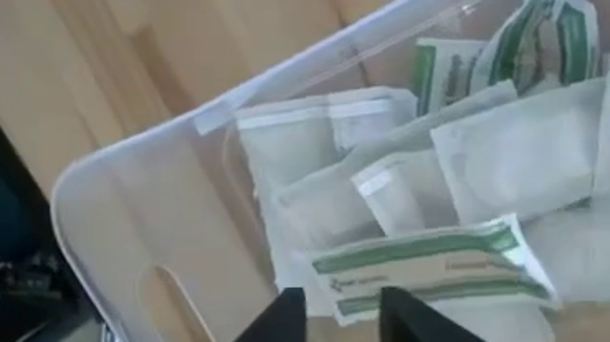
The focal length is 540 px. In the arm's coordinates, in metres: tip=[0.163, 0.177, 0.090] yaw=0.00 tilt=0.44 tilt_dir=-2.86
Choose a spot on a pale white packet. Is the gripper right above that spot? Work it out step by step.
Pale white packet: pixel (402, 189)
Spot straight below the gripper: (438, 181)
Gap right in the picture ≈ -0.013 m
Gap up in the picture ≈ -0.006 m
Picture right, in the arm's axes = (cos(yaw), sin(yaw)) = (cos(0.00), sin(0.00)) = (1.000, 0.000)
Picture up, in the arm's axes = (-sin(yaw), cos(yaw)) = (0.000, 1.000)
Move = gap right × picture right + gap up × picture up = -0.013 × (1.000, 0.000) + (-0.006) × (0.000, 1.000) = (-0.013, -0.006) m
Goal = tip + move = (0.163, 0.177) + (-0.013, -0.006) = (0.150, 0.171) m
Distance to move = √((-0.013)² + (-0.006)²) = 0.014 m
Lined up (within 0.02 m)? 0.014 < 0.02, so yes
